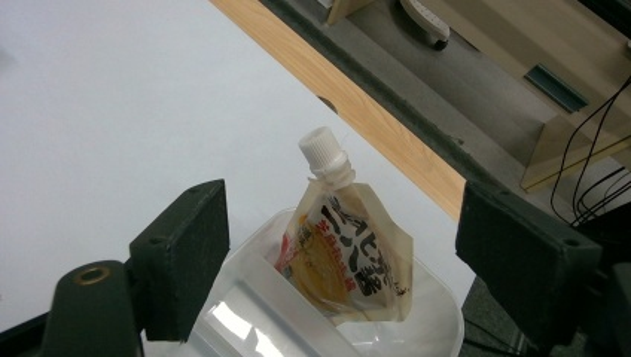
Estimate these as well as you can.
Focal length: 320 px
The tub at pixel (439, 316) lies at a distance from the spot at pixel (609, 150) of about 131.2 centimetres.
The spout pouch at pixel (346, 258) lies at a distance from the spot at pixel (548, 127) of about 187.9 centimetres.
The spot at pixel (552, 302) lies at a distance from the spot at pixel (238, 24) of about 46.3 centimetres.
The spot at pixel (113, 89) lies at a distance from the spot at pixel (267, 327) of about 26.0 centimetres.
Relative to the camera, the spout pouch at pixel (346, 258) sits at a depth of 18.9 centimetres.
The distance from the camera to the tub at pixel (439, 316) is 23.1 centimetres.
In camera coordinates, the spot at pixel (267, 327) has a depth of 25.0 centimetres.
